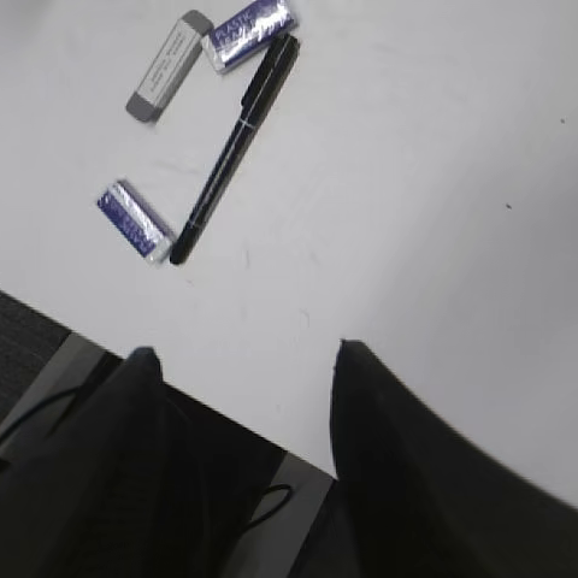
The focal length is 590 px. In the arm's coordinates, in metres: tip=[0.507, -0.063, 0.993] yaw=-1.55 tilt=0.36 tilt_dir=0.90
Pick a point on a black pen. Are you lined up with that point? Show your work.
Black pen: pixel (279, 59)
Spot straight below the gripper: (347, 239)
Gap right in the image: about -0.037 m
Gap up in the image: about 0.093 m
Image right, in the arm's axes = (cos(yaw), sin(yaw)) = (cos(-1.55), sin(-1.55)) = (0.021, -1.000)
Image up, in the arm's axes = (-sin(yaw), cos(yaw)) = (1.000, 0.021)
Move = gap right * image right + gap up * image up = -0.037 * (0.021, -1.000) + 0.093 * (1.000, 0.021) = (0.092, 0.039) m
Goal = tip + move = (0.507, -0.063) + (0.092, 0.039) = (0.599, -0.024) m
Distance to move = sqrt(0.092^2 + 0.039^2) = 0.100 m
Lined up (within 0.02 m)? 0.100 >= 0.02, so no
